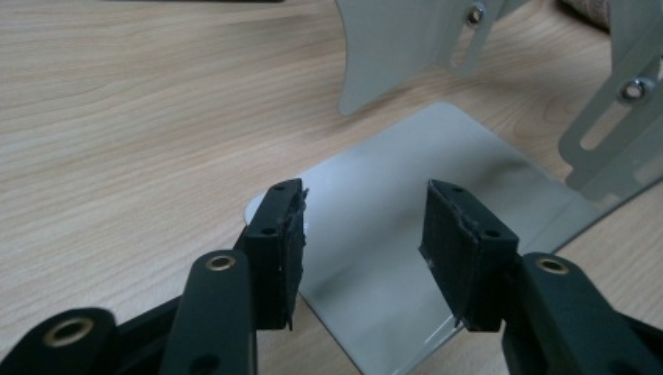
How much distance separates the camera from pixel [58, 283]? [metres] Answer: 0.113 metres from the camera.
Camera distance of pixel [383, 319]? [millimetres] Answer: Close to 117 millimetres.
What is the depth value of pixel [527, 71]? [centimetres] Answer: The depth is 23.8 centimetres.
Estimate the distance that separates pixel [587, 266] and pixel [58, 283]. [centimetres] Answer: About 20.0 centimetres apart.
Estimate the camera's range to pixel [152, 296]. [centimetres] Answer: Pixel [152, 296] sits about 11.4 centimetres away.
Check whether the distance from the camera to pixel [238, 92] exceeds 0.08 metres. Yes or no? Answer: Yes.
